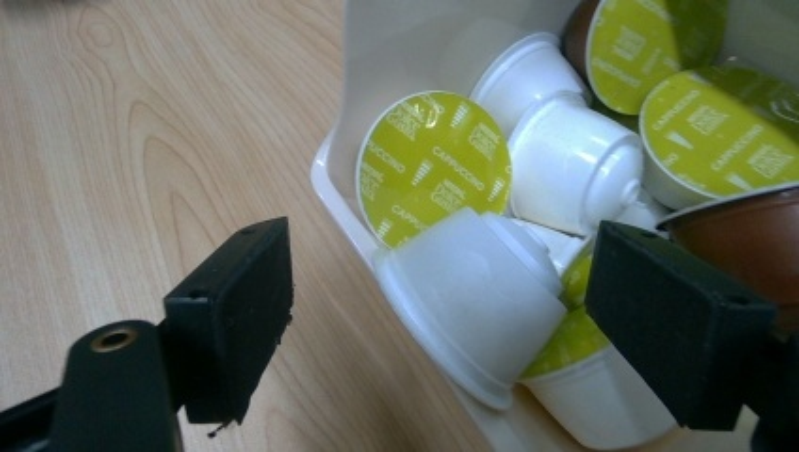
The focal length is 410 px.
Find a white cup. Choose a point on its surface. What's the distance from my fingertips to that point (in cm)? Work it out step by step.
Where the fingertips would meet: pixel (431, 249), depth ≈ 11.2 cm
White cup: pixel (470, 283), depth ≈ 9.5 cm
Forward = object depth - fingertip depth = 9.5 - 11.2 = -1.7 cm
Right of the fingertips ≈ 0.8 cm
Down from the fingertips ≈ 0.7 cm
Straight-line distance = sqrt(forward^2 + right^2 + down^2) = sqrt((-1.7)^2 + 0.8^2 + 0.7^2) = 2.0 cm
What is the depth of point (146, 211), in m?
0.183
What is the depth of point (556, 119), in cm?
13.6
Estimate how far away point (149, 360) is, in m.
0.057
